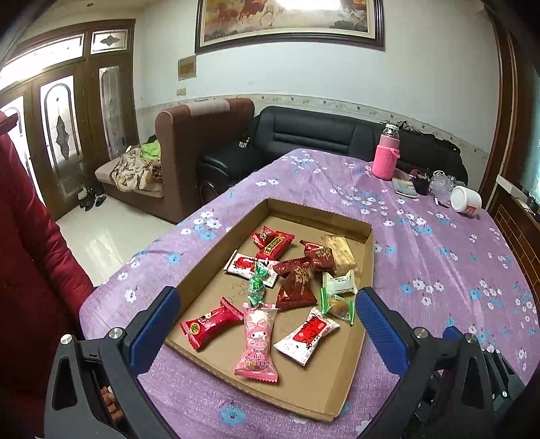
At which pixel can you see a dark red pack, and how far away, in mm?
[297, 282], 236 mm

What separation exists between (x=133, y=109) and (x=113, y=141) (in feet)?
1.97

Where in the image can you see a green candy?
(257, 284)

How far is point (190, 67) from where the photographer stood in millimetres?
1765

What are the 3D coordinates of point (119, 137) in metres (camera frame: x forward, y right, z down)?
(2.297, -2.225, -1.339)

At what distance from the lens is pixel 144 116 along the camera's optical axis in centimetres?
241.0

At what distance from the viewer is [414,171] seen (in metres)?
1.14

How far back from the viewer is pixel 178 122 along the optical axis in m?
1.09

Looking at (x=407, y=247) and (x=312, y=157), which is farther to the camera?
(x=312, y=157)

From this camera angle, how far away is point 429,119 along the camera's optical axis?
1.18 meters

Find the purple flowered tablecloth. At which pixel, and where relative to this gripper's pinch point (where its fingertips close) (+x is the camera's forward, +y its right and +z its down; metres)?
(439, 270), offset (0.160, 0.326, 0.048)

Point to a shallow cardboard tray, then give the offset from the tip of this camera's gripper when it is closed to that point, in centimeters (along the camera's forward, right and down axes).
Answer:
(366, 257), offset (17.2, 15.6, 1.3)

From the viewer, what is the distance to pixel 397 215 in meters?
0.43

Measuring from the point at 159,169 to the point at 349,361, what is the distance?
1715 mm

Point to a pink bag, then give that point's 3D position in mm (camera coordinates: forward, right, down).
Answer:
(258,341), at (184, -10, 113)

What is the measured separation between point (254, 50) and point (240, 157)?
3.883 feet

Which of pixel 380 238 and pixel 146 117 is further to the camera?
pixel 146 117

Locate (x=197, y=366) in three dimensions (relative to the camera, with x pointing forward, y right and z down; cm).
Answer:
(17.1, -7.3, 14.5)

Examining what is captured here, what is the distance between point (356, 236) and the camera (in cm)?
35.0

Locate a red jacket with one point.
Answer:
(30, 270)

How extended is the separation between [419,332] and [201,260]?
24.5cm

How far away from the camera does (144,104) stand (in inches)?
91.25

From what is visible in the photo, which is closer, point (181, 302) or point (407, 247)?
point (181, 302)
